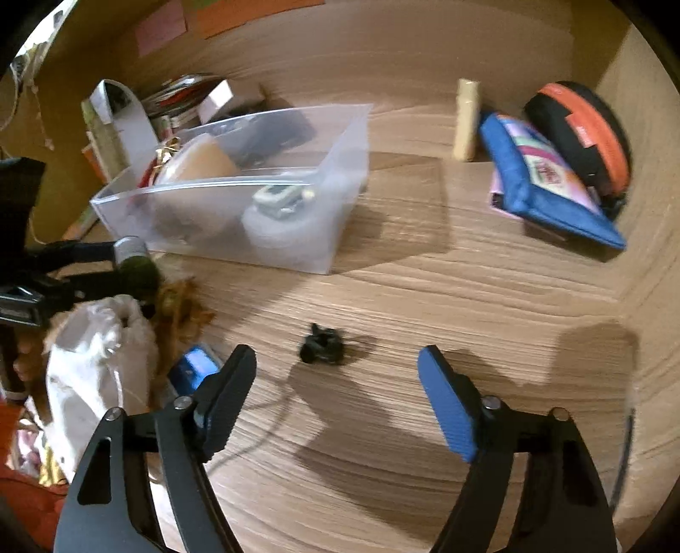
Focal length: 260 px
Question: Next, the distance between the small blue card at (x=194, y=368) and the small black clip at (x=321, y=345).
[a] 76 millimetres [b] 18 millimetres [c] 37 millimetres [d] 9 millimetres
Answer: a

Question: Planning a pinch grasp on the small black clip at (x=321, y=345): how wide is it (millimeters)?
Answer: 21 millimetres

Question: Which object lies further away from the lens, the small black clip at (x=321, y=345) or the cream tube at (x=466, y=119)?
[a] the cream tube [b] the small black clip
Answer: a

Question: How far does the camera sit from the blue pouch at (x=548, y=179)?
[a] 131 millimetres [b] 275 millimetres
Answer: a

